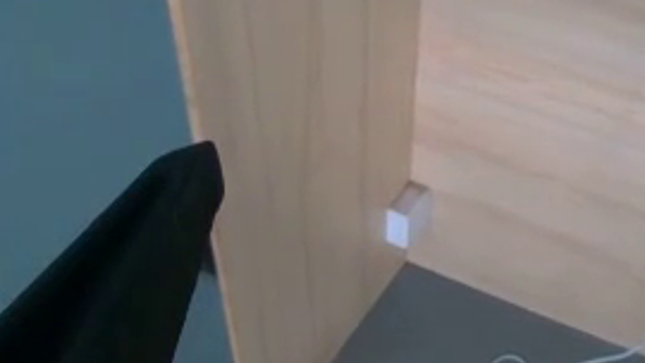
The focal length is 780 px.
(1) Need depth of the desk at (581, 149) from the camera. Give it in inches. Reply in plain English.
Solution: Along the camera's viewing axis, the desk at (581, 149) is 43.7 inches out.
(2) Give the depth of the surface at (34, 220) relative to the camera. Give it in inches. Reply in plain English.
Solution: From where the picture was taken, the surface at (34, 220) is about 66.6 inches away.
(3) Does the surface at (438, 285) lie farther from the camera than the surface at (309, 311)? (yes/no)
Solution: yes
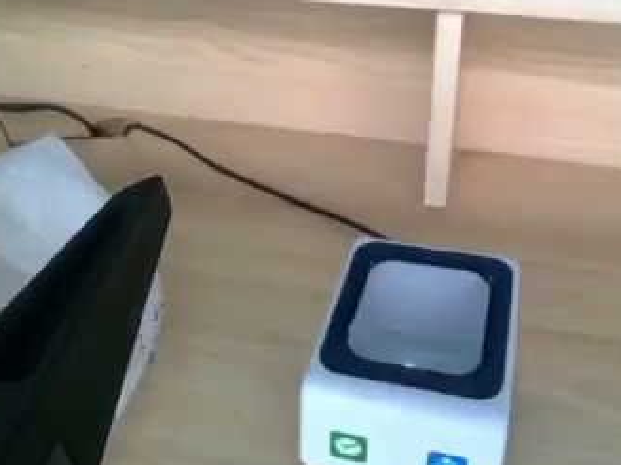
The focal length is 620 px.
(4) Need depth of the surface at (356, 249) from the camera. Give it in inches. Reply in plain English.
Solution: Along the camera's viewing axis, the surface at (356, 249) is 13.2 inches out.
(5) Give the depth of the scanner at (414, 367) relative to the camera. Give it in inches. Reply in plain English.
Solution: From where the picture was taken, the scanner at (414, 367) is about 11.1 inches away.
(6) Does the surface at (574, 169) lie farther from the camera than the surface at (454, 382)? (yes/no)
Solution: yes
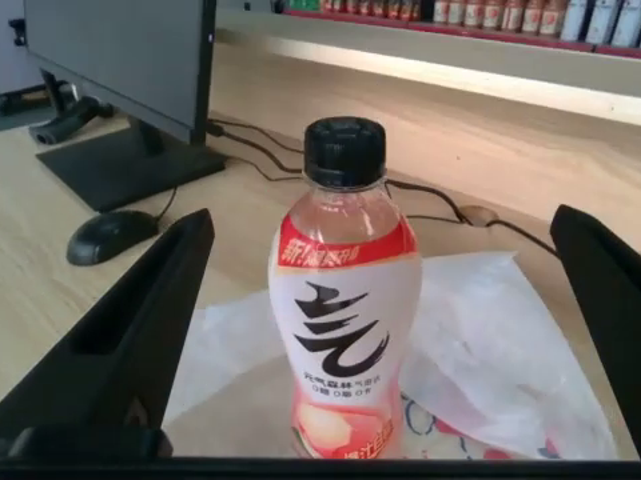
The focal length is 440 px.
(7) Need depth of the surface at (590, 372) from the camera. Give it in inches. Reply in plain English.
Solution: Along the camera's viewing axis, the surface at (590, 372) is 12.3 inches out.
(8) Give the depth of the bag at (489, 332) relative to the camera. Give it in inches. Reply in plain English.
Solution: From where the picture was taken, the bag at (489, 332) is about 11.1 inches away.
(9) Does the bottle at (343, 314) lie farther from the camera than the surface at (158, 220)? (yes/no)
Solution: no
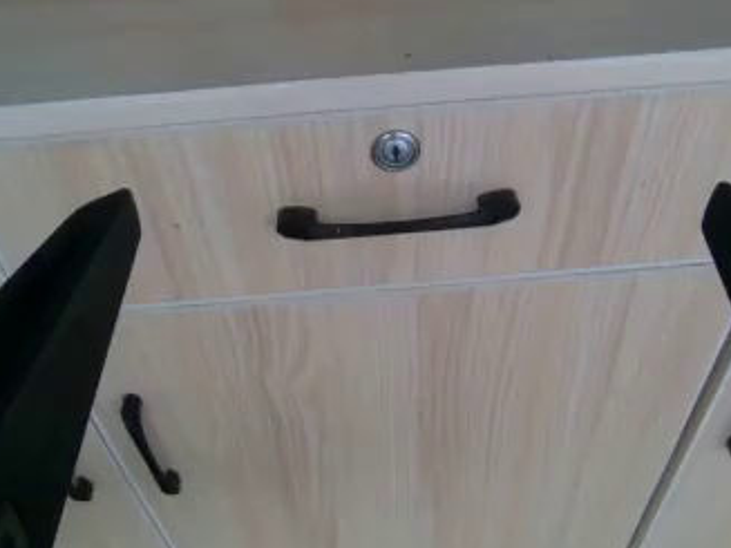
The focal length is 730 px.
(10) Need depth of the surface at (103, 104) from the camera. Give it in inches. Reply in plain English.
Solution: Along the camera's viewing axis, the surface at (103, 104) is 13.3 inches out.
(11) Give the depth of the surface at (673, 546) relative to the camera. Give it in inches. Reply in plain English.
Solution: From where the picture was taken, the surface at (673, 546) is about 29.5 inches away.
(12) Does the surface at (63, 345) lie farther from the camera than the surface at (457, 385)? (yes/no)
Solution: no
